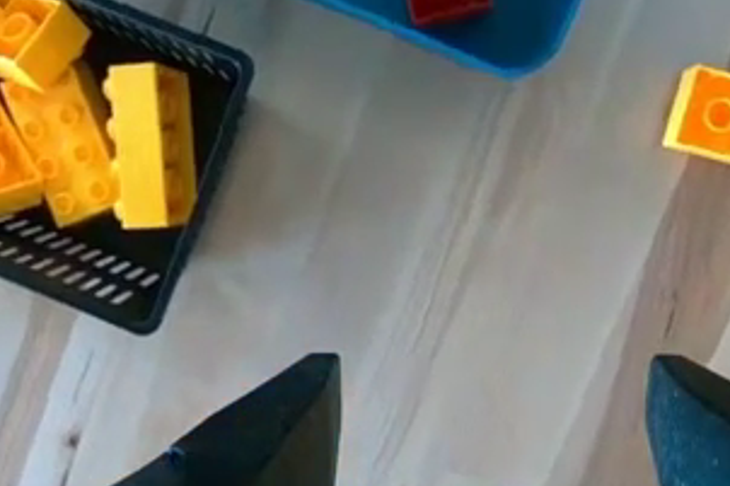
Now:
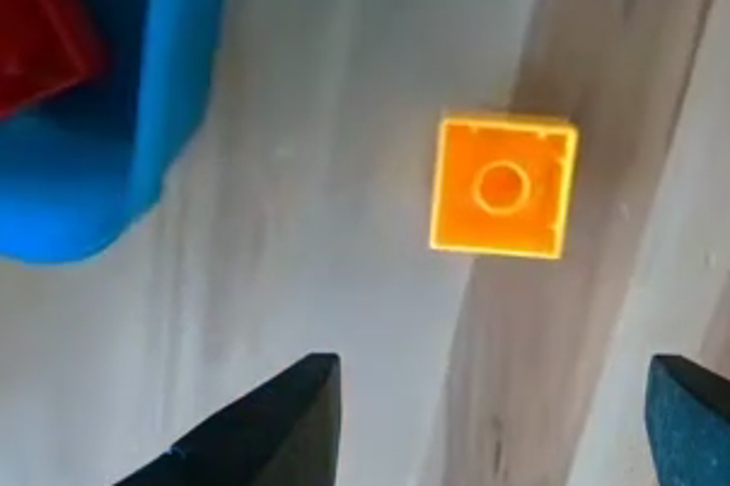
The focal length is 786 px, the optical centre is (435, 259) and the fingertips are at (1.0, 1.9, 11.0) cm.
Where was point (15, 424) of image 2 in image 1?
[342, 241]
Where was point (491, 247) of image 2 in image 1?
[708, 150]
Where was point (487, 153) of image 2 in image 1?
[716, 91]
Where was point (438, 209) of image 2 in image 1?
[680, 120]
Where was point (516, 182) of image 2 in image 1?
[729, 113]
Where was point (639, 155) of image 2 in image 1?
out of view
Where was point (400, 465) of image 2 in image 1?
[601, 314]
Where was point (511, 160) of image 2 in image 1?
[729, 99]
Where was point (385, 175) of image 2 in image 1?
[635, 109]
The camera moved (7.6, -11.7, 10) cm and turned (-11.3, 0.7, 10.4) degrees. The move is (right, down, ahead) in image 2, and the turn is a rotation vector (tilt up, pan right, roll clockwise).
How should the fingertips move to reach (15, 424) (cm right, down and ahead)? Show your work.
In image 1: (342, 241)
Lens distortion: small
With the camera's turn undone = (342, 241) rotated by (11.3, -0.7, -10.4) degrees = (314, 103)
Parallax in y = 103 - 424 = -321 px
Pixels from centre = 103 - 259 = -156 px
Depth = (focal length * move down - pixels from centre * move ahead) / parallax = (786 * (-11.7) - (-156) * 10) / (-321) = (-9196.2 - (-1560)) / (-321) = -7636.2 / (-321) = 23.8 cm
Right of the camera = (x - centre x) * depth / focal length = (15 - 435) * 23.8 / 786 = -12.7 cm
Down from the camera = (y - centre y) * depth / focal length = (424 - 259) * 23.8 / 786 = 5.0 cm
Offset = (right, down, depth) - fingertips = (-12.7, 5.0, 23.8) - (1.0, 1.9, 11.0) = (-13.7, 3.1, 12.8) cm
Between the fingers? no
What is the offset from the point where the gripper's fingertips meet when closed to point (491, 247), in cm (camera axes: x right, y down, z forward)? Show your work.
In image 1: (708, 150)
Lens distortion: small
With the camera's turn undone = (708, 150) rotated by (11.3, -0.7, -10.4) degrees = (672, -63)
Parallax in y = -63 - 247 = -310 px
Pixels from centre = -63 - 259 = -322 px
Depth = (focal length * move down - pixels from centre * move ahead) / parallax = (786 * (-11.7) - (-322) * 10) / (-310) = (-9196.2 - (-3220)) / (-310) = -5976.2 / (-310) = 19.3 cm
Right of the camera = (x - centre x) * depth / focal length = (491 - 435) * 19.3 / 786 = 1.4 cm
Down from the camera = (y - centre y) * depth / focal length = (247 - 259) * 19.3 / 786 = -0.3 cm
Offset = (right, down, depth) - fingertips = (1.4, -0.3, 19.3) - (1.0, 1.9, 11.0) = (0.4, -2.2, 8.3) cm
Between the fingers? no
